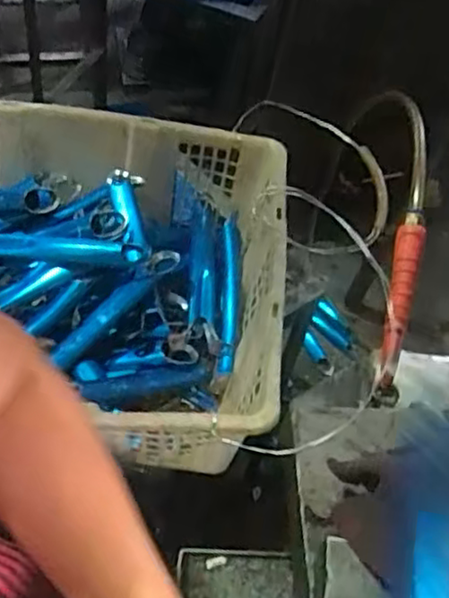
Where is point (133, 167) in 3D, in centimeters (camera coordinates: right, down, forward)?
(-10.9, -15.7, 76.7)

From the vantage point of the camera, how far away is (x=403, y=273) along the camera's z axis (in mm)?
605

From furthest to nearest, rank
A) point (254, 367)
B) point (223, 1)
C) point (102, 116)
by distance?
point (223, 1) → point (102, 116) → point (254, 367)

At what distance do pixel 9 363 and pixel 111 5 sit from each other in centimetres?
169.5

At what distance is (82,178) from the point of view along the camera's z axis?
0.77 meters

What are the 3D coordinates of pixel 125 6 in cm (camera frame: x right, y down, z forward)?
(-27.6, -81.9, 178.3)

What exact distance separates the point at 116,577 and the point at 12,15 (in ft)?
6.15

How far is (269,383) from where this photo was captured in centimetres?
56.9

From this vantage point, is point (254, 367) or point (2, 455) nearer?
point (2, 455)

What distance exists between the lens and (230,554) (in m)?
0.60

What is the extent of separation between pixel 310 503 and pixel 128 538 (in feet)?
0.76

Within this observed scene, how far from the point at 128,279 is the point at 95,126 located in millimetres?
201

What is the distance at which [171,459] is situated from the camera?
2.163ft

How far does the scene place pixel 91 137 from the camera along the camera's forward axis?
29.36 inches

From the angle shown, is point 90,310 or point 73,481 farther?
point 90,310

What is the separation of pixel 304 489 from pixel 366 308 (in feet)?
3.22

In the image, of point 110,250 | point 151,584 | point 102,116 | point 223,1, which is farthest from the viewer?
point 223,1

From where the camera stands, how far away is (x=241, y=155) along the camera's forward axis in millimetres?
742

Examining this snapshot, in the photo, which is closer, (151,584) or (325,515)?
(151,584)

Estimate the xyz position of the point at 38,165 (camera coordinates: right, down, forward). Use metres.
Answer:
(-0.222, -0.160, 0.760)

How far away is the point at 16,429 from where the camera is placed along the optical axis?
358 mm

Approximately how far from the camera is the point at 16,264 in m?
0.66

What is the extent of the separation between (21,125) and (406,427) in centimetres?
51.5
